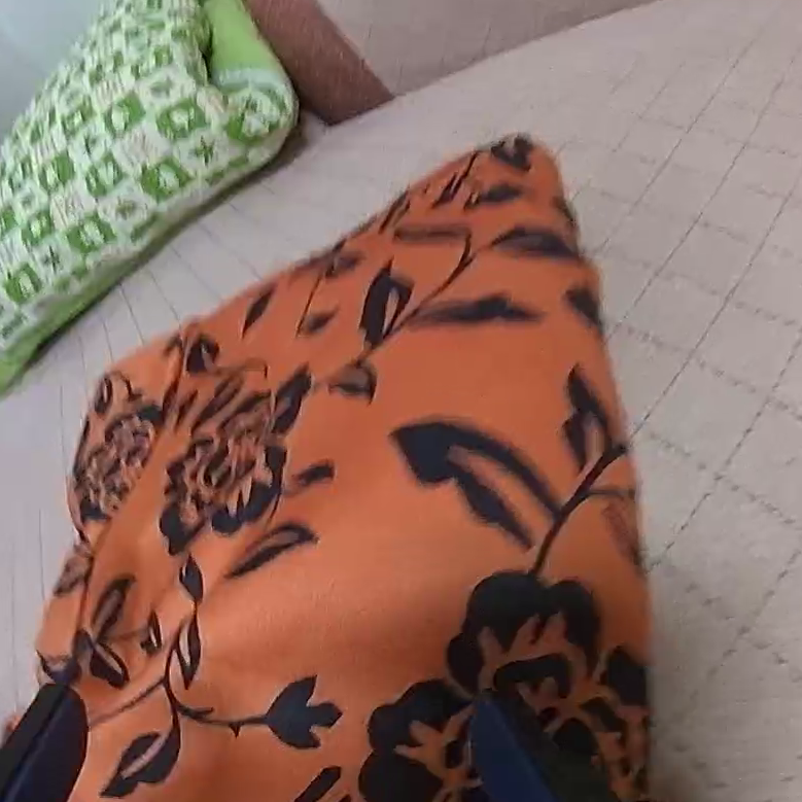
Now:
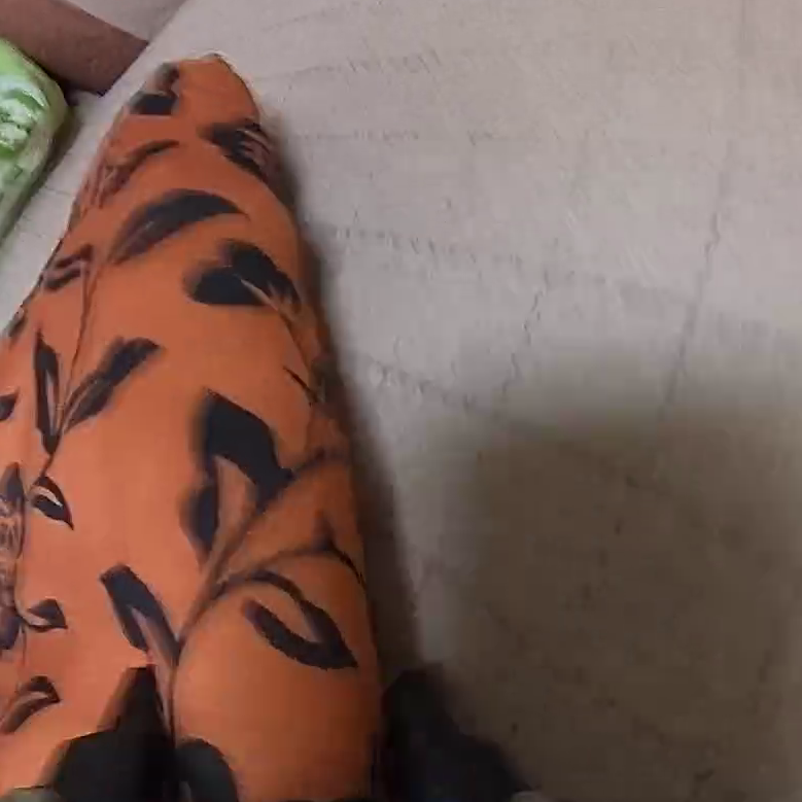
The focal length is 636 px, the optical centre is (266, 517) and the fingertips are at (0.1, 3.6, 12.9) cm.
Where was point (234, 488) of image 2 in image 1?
[595, 434]
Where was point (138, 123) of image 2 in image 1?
[495, 163]
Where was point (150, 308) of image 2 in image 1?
[530, 288]
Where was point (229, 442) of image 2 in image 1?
[589, 404]
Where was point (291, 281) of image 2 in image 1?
[600, 331]
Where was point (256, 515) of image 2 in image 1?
[607, 459]
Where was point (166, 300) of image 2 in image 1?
[544, 290]
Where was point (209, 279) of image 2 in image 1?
[568, 295]
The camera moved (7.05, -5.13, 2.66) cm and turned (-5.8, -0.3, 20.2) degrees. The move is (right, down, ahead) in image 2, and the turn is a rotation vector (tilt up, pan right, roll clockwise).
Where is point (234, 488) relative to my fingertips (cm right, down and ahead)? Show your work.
Match in image 1: (595, 434)
Lens distortion: too large to triangulate
Estimated depth ≈ 11.3 cm
Right of the camera = (x − centre x) × depth ÷ focal length = (234 − 266) × 11.3 ÷ 636 = -0.6 cm
Down from the camera = (y − centre y) × depth ÷ focal length = (488 − 517) × 11.3 ÷ 636 = -0.5 cm
From the fingertips = (right, down, depth) − fingertips = (-0.6, -0.5, 11.3) − (0.1, 3.6, 12.9) = (-0.7, -4.1, -1.6) cm
Would the fingertips close on that exact spot? no
